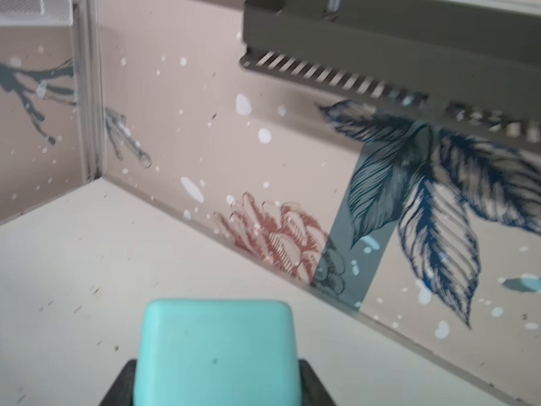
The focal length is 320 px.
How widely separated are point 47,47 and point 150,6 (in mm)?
212

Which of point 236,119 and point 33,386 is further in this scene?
point 236,119

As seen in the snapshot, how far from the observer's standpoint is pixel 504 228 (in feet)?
1.565

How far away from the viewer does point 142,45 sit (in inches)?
22.44

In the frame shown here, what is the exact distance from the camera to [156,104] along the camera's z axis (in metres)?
0.611

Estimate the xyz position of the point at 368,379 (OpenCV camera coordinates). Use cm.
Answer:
(12.6, 22.1, 47.6)

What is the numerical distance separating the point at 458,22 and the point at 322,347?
0.408 m

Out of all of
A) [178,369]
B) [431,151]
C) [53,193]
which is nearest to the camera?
[178,369]

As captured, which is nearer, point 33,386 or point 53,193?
point 33,386

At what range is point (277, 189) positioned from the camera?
58.1 cm

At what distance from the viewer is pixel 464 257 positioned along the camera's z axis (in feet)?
1.670

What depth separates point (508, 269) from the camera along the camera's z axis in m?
0.493

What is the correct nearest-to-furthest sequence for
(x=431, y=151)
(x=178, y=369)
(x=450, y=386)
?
(x=178, y=369) → (x=431, y=151) → (x=450, y=386)

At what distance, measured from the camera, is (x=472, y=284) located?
519 mm

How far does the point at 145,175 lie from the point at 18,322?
372 millimetres

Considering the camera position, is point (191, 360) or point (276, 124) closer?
point (191, 360)

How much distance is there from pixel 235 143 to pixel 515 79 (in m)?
0.395

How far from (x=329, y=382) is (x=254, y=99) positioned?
40.3cm

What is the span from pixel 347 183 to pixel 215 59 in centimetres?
28.7

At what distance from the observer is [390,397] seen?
0.464m

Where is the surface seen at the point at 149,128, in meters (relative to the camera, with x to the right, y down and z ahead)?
(-0.254, -0.147, 0.640)

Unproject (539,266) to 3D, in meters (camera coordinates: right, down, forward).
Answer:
(0.334, 0.073, 0.478)

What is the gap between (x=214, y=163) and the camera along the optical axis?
0.611m
